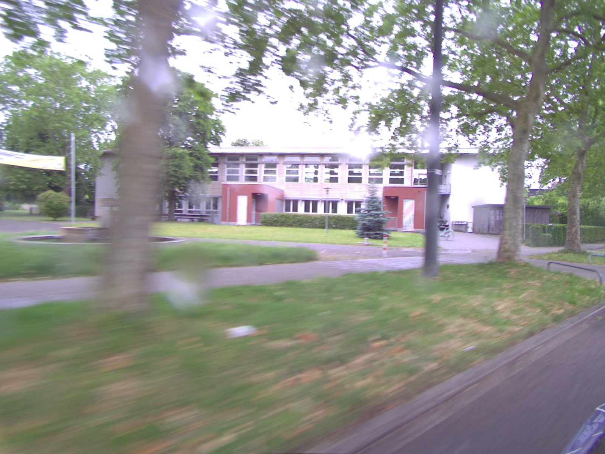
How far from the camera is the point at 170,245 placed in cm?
1063

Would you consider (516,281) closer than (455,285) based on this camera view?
No

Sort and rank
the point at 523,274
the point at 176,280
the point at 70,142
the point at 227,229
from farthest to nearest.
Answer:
the point at 70,142 → the point at 227,229 → the point at 523,274 → the point at 176,280

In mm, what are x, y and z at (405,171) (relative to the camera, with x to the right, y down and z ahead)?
(11269, -5782, 40675)

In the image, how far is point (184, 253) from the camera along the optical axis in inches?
403

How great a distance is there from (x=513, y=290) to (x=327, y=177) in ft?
149

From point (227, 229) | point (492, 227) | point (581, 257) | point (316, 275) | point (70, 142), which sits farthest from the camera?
point (70, 142)

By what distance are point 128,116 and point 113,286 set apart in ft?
13.4

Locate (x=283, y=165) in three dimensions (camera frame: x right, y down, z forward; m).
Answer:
(-2.22, -6.82, 43.28)

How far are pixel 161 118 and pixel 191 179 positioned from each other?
3843cm

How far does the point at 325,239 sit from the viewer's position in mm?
22906

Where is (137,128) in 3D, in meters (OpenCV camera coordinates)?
(-1.67, -0.96, 3.81)

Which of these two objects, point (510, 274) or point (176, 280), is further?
point (510, 274)

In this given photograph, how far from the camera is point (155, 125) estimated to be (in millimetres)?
3915

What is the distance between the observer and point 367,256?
1414 centimetres

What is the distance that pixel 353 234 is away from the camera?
86.2ft

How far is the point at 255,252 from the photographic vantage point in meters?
11.5

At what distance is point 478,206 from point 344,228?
13.0 m

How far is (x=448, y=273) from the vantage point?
1002 cm

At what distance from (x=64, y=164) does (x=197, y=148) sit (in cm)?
2235

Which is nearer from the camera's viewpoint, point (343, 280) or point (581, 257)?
point (343, 280)

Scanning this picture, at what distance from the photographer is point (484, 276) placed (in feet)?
30.9

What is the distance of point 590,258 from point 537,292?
1134 centimetres
